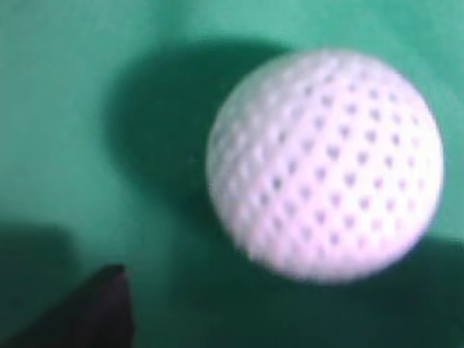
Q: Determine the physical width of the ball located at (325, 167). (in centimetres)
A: 4.2
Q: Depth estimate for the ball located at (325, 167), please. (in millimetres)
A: 110
